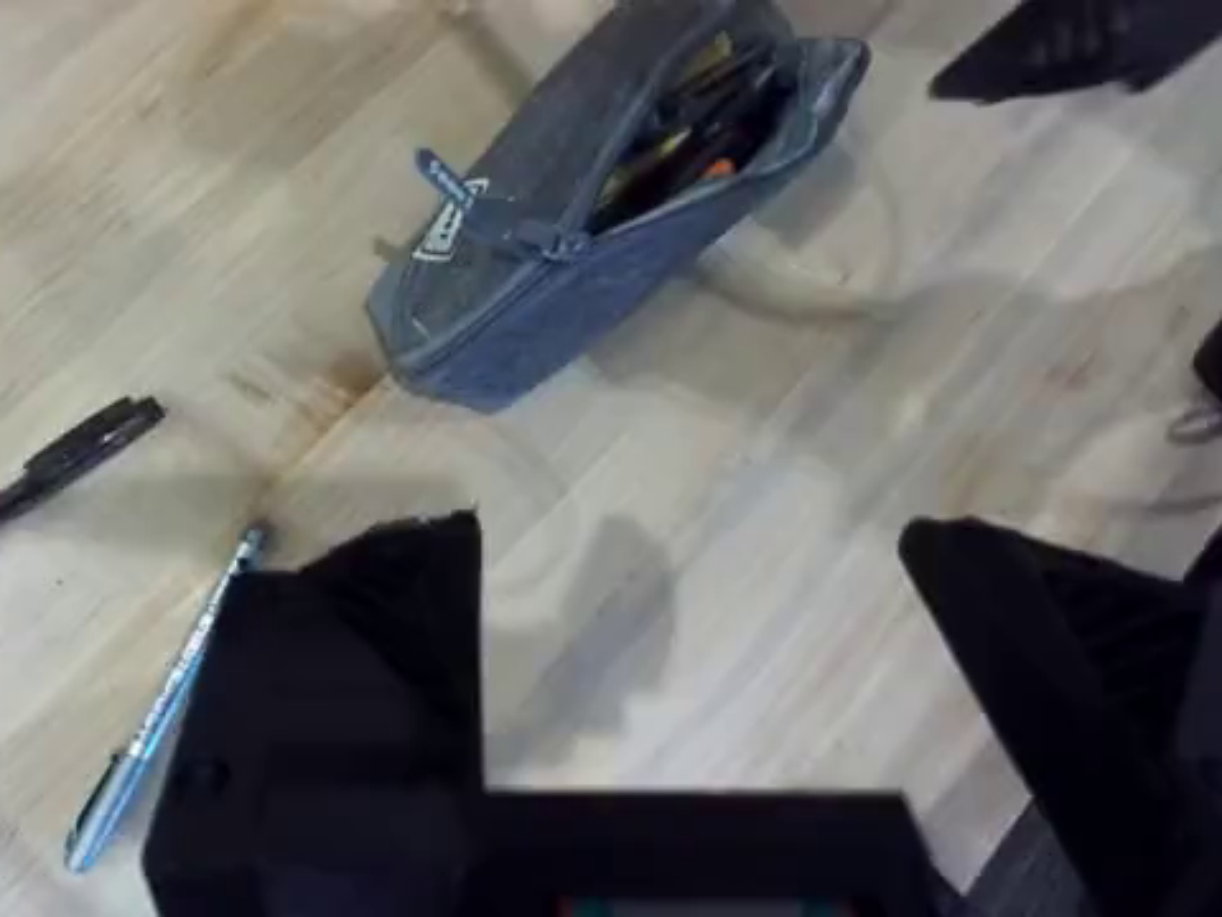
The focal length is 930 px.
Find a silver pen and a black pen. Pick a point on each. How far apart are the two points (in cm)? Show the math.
Silver pen: at (103, 811), depth: about 34.7 cm
Black pen: at (131, 416), depth: about 36.2 cm
Difference across the image: about 14.8 cm
Depth difference = 36.2 - 34.7 = 1.5 cm
Straight-line distance = sqrt(difference across the image^2 + depth difference^2) = sqrt(14.8^2 + 1.5^2) = 14.9 cm
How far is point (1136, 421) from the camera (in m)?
0.481
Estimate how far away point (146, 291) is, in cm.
37.6
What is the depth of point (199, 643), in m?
0.363
